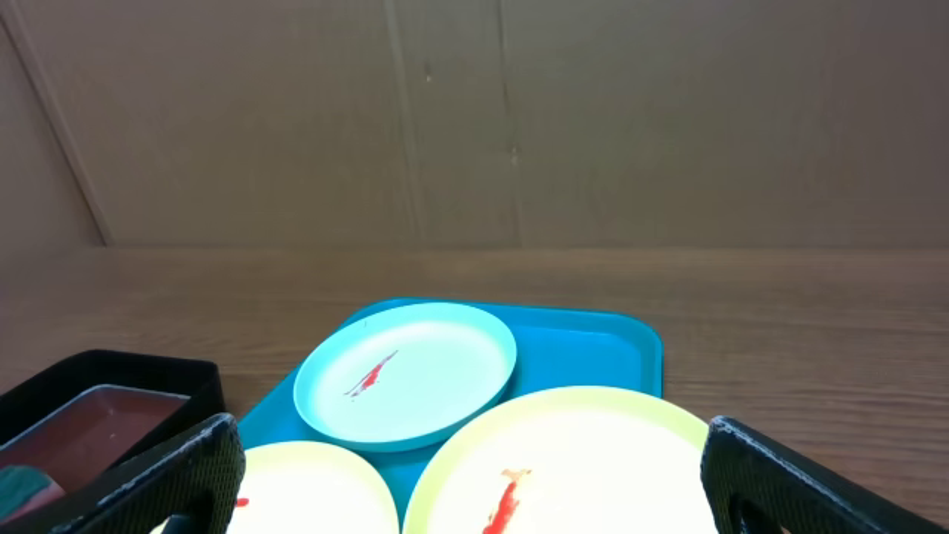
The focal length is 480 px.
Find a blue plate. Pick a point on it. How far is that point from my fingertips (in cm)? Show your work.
Where the fingertips would meet: pixel (469, 441), depth ≈ 9.5 cm
Blue plate: pixel (407, 373), depth ≈ 41.9 cm
Ahead = object depth - fingertip depth = 41.9 - 9.5 = 32.4 cm
Right of the fingertips ≈ -5.5 cm
Down from the fingertips ≈ 5.9 cm
Total distance = sqrt(ahead^2 + right^2 + down^2) = sqrt(32.4^2 + (-5.5)^2 + 5.9^2) = 33.4 cm
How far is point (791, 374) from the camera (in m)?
0.36
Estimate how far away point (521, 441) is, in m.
0.32
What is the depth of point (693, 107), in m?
0.51
